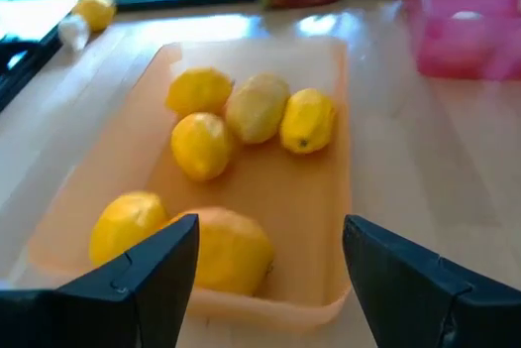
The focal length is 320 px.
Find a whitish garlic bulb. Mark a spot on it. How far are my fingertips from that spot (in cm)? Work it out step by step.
Where the fingertips would meet: pixel (274, 228), depth ≈ 11.0 cm
Whitish garlic bulb: pixel (73, 29), depth ≈ 49.4 cm
Ahead = object depth - fingertip depth = 49.4 - 11.0 = 38.4 cm
Right of the fingertips ≈ -27.5 cm
Down from the fingertips ≈ -24.2 cm
Straight-line distance = √(ahead² + right² + down²) = √(38.4² + (-27.5)² + (-24.2)²) = 53.1 cm
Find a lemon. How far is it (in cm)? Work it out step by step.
Pixel: (133, 218)
Edge pixels: (89, 244), (159, 200)
Size in pixels = √((159 - 89)² + (244 - 200)²) = 83 px
Real size ≈ 5.3 cm
Depth = focal length × real size / size in pixels = 320 × 5.3 / 83 = 20.4 cm
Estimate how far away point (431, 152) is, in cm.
28.0
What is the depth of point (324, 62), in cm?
36.8
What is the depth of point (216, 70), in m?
0.329
